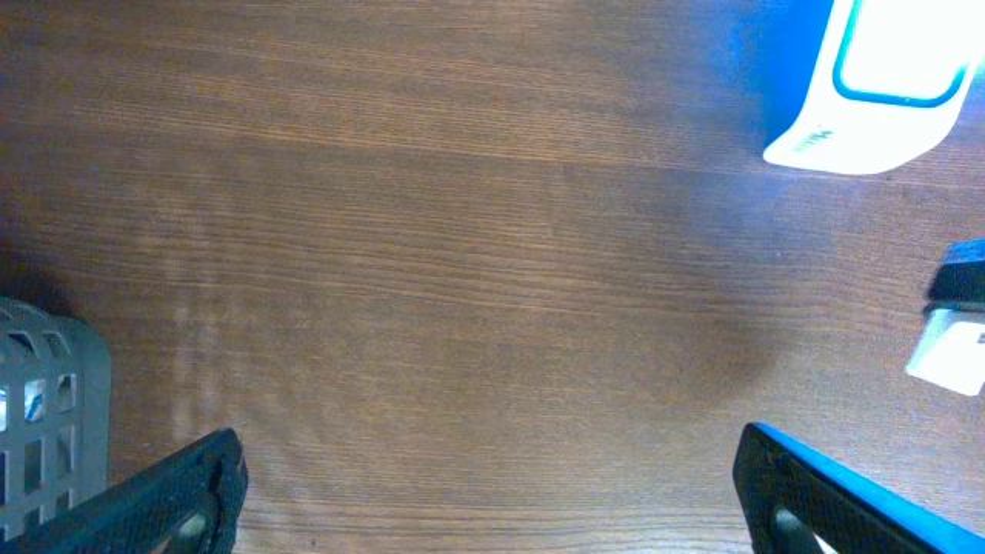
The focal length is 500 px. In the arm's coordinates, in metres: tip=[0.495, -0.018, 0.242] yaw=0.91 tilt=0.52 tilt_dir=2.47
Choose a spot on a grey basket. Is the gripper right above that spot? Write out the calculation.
Grey basket: pixel (53, 351)
Going straight down, the gripper lands at: (488, 351)
Gap right in the image ≈ -0.256 m
Gap up in the image ≈ 0.000 m
Image right, in the arm's axes = (cos(yaw), sin(yaw)) = (cos(0.91), sin(0.91)) = (0.614, 0.790)
Image up, in the arm's axes = (-sin(yaw), cos(yaw)) = (-0.790, 0.614)
Move = gap right × image right + gap up × image up = -0.256 × (0.614, 0.790) + 0.000 × (-0.790, 0.614) = (-0.157, -0.202) m
New position = tip + move = (0.495, -0.018) + (-0.157, -0.202) = (0.338, -0.220) m
Distance to move = √((-0.157)² + (-0.202)²) = 0.256 m
Lined up (within 0.02 m)? 0.256 ≥ 0.02, so no
